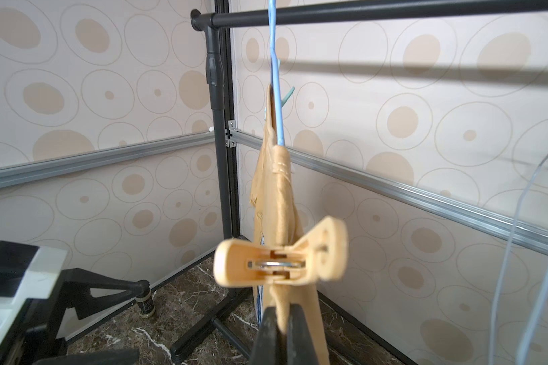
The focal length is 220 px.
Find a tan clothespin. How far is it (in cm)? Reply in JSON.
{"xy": [249, 264], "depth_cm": 8.1}
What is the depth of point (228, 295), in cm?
67.8
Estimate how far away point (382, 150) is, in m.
0.497
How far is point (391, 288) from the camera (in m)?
0.597
